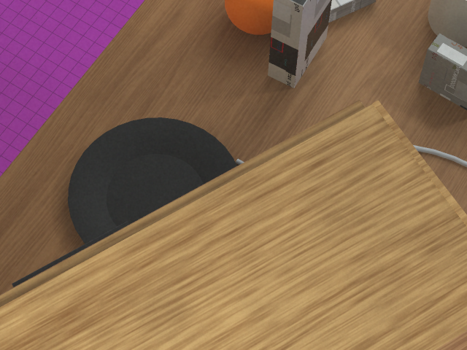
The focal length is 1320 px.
The range from the camera to point column 4, row 303 is 0.93 meters.
The vector from point column 149, row 197 to point column 79, row 42 has a length of 0.93 meters.
From the lens, point column 305, row 105 is about 1.57 meters away.
The image puts point column 242, row 263 at a depth of 0.94 meters.
Looking at point column 79, row 42 and point column 149, row 197, the one further back is point column 79, row 42.
